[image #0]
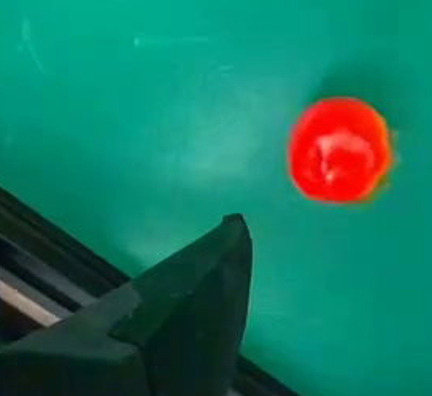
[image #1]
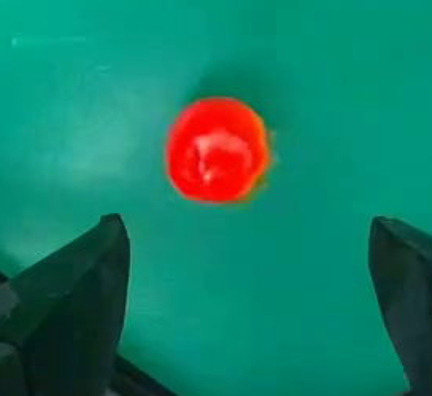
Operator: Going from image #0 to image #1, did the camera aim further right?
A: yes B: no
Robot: A
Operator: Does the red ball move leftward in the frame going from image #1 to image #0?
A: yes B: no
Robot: B
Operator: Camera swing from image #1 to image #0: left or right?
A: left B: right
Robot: A
